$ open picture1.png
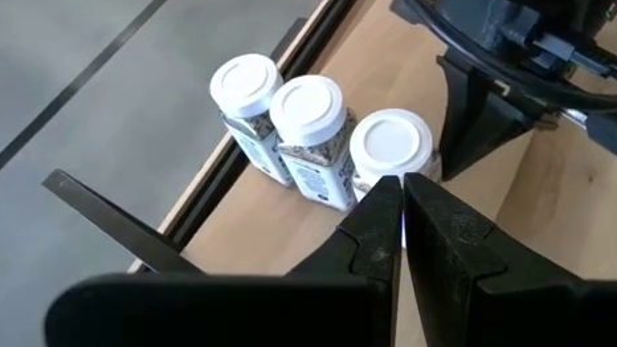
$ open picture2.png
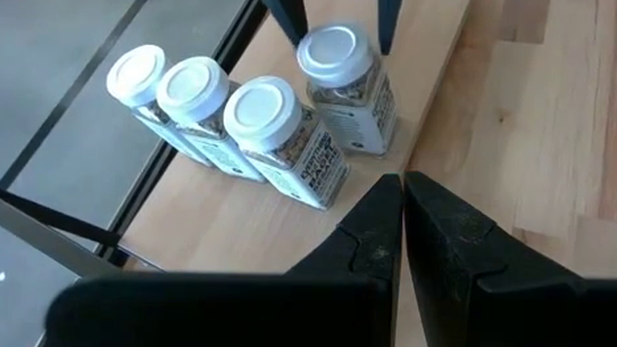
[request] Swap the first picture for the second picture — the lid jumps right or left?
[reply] left
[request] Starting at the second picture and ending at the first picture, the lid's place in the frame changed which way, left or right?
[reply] right
